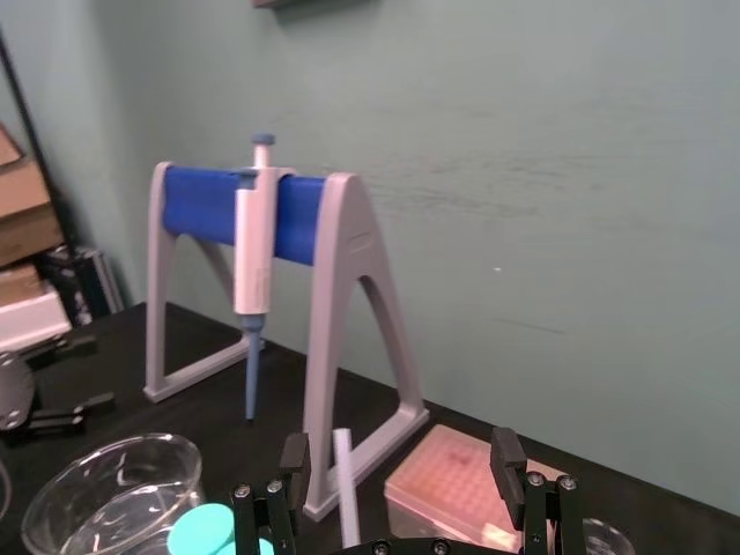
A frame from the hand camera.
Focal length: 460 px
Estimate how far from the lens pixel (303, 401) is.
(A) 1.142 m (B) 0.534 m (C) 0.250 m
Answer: (B)
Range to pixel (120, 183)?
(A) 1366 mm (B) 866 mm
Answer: (A)
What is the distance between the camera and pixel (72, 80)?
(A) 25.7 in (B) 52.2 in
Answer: (B)
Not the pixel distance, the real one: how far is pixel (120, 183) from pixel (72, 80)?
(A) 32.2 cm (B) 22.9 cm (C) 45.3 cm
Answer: (A)
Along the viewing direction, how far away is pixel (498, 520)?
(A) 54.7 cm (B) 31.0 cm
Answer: (B)
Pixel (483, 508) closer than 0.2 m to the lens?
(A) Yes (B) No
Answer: (B)
